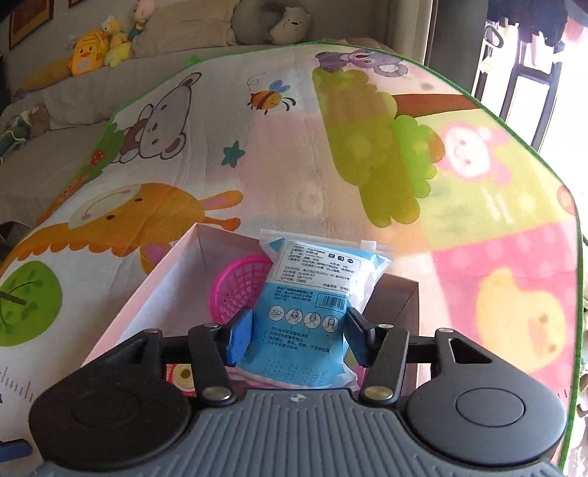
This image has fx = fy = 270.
**Could you figure out which of the pink basket seen at (239, 290) and the blue packet seen at (316, 294) is farther away?**
The pink basket

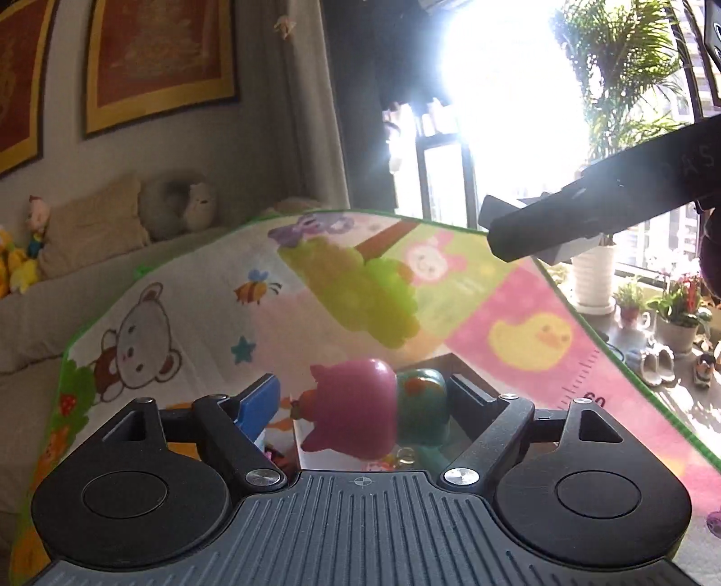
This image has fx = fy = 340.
**Could you figure out which of the open pink box seen at (432, 360) and the spot at pixel (469, 169) is farther away?**
The spot at pixel (469, 169)

